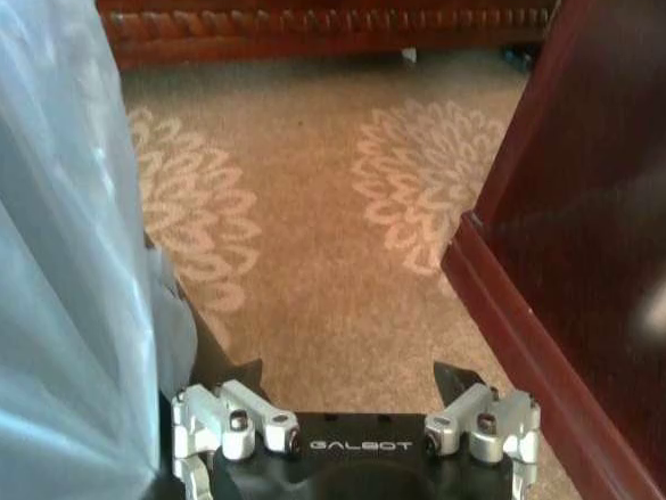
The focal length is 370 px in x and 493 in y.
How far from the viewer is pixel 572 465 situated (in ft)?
1.239

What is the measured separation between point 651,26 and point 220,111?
0.559 meters

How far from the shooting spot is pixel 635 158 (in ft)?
1.036

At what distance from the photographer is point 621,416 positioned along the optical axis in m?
0.342

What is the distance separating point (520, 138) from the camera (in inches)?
15.86

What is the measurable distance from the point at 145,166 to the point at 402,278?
38.2cm

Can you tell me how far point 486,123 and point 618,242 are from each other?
0.492 m

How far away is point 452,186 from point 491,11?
0.354 m

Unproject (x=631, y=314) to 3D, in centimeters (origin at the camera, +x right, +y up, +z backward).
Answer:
(26.6, -4.3, -32.9)

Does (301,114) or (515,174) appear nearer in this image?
(515,174)

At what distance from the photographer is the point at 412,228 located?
549 mm

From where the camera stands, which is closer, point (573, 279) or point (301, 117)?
point (573, 279)

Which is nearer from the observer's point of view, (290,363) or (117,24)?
(290,363)

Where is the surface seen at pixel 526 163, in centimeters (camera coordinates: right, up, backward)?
(21.1, 7.1, -40.3)

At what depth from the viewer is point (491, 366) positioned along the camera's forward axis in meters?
0.441

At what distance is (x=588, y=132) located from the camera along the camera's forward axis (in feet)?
1.131

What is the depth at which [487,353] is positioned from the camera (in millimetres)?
450
